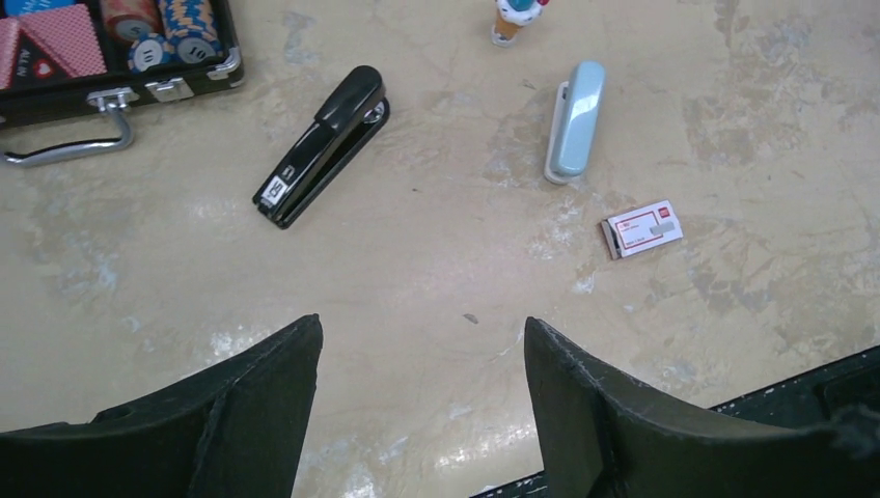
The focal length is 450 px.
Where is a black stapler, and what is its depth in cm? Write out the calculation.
Position in the image: (324, 145)
Endpoints: (264, 215), (382, 81)
Span in the image = √((382 - 264)² + (215 - 81)²) = 179 px
Physical span ≈ 14.3 cm
Depth = focal length × physical span / span in the image = 450 × 14.3 / 179 = 35.9 cm
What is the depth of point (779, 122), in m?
0.479
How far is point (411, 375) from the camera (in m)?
0.377
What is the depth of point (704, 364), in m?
0.416
